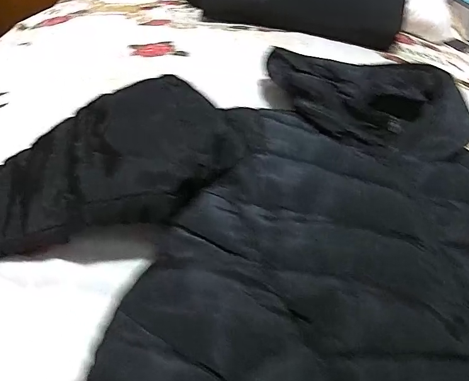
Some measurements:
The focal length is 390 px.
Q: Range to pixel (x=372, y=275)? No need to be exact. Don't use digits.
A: nine inches
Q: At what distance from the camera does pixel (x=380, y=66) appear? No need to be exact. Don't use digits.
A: twenty-one inches
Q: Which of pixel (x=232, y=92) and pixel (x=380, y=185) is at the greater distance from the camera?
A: pixel (x=232, y=92)
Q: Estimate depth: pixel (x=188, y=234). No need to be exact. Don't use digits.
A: nine inches
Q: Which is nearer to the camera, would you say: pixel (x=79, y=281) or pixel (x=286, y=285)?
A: pixel (x=286, y=285)
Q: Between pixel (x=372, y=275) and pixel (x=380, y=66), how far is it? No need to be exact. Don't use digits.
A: sixteen inches
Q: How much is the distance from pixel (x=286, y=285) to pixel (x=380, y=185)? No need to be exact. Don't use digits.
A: six inches
